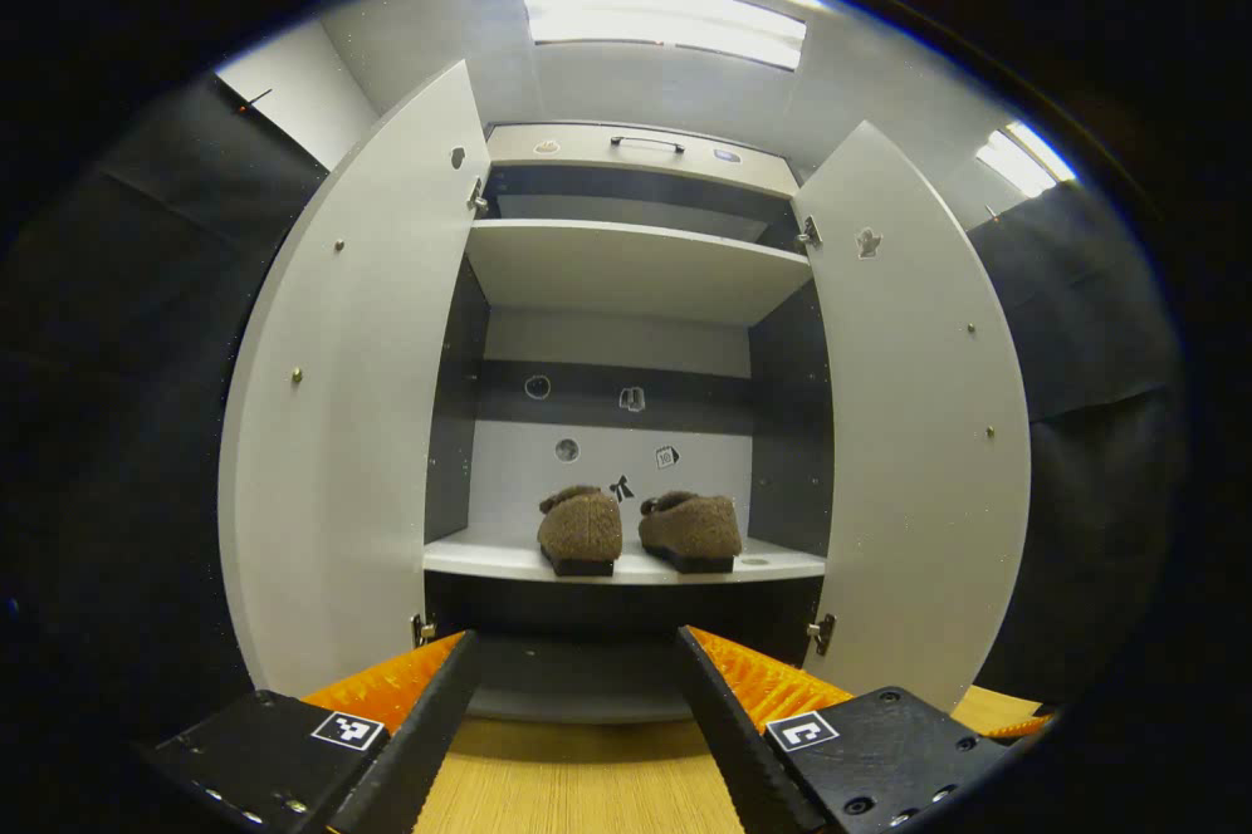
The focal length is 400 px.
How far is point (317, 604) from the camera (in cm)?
21.2
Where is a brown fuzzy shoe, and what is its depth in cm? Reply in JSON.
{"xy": [578, 531], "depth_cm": 36.5}
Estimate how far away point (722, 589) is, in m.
0.706
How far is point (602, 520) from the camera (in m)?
0.367
